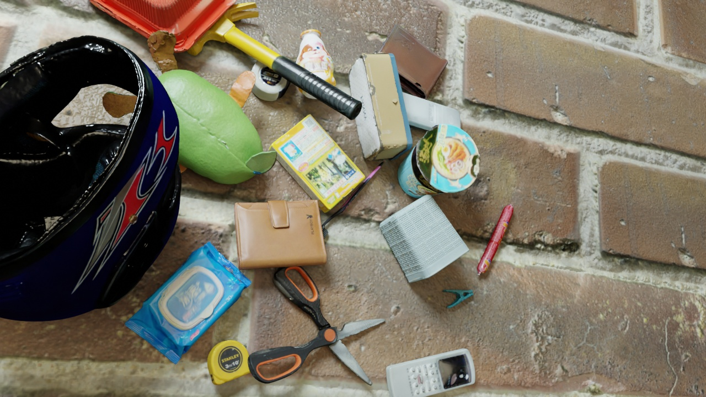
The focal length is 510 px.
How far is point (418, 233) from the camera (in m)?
0.775
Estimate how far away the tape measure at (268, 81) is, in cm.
82.6
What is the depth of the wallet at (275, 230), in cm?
76.6
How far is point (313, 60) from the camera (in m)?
0.808
